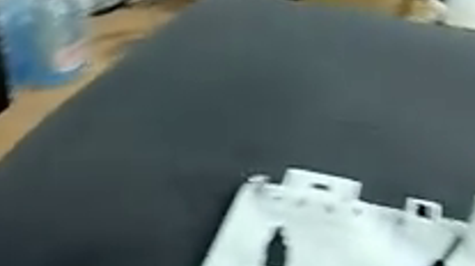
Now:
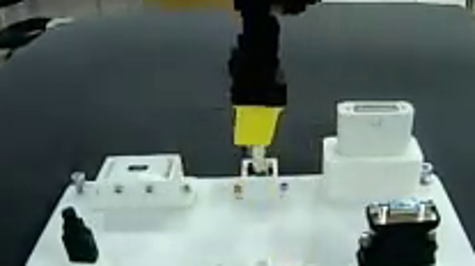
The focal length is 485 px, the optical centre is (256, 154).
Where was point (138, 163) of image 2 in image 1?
[321, 182]
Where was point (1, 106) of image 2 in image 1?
[157, 79]
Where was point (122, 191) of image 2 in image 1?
[304, 205]
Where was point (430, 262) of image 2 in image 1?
out of view
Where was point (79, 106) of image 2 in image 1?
[247, 96]
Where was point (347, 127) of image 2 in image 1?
out of view
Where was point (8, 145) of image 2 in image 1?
[178, 122]
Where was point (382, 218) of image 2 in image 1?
out of view
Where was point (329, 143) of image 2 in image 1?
out of view
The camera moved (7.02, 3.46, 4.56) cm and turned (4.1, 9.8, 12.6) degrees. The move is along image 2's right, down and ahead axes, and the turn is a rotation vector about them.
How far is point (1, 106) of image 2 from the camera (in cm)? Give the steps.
In image 1: (157, 79)
Lens distortion: too large to triangulate
Estimated depth: about 46.9 cm
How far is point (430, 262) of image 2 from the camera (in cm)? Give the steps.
In image 1: out of view, so can't triangulate
Estimated depth: about 22.9 cm
